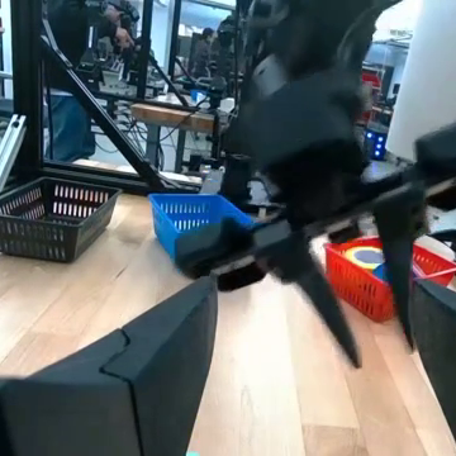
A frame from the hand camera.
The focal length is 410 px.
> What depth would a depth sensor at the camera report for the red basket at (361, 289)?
471mm.
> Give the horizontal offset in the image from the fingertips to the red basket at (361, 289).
Right 83mm.
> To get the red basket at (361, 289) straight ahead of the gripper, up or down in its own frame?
Down.
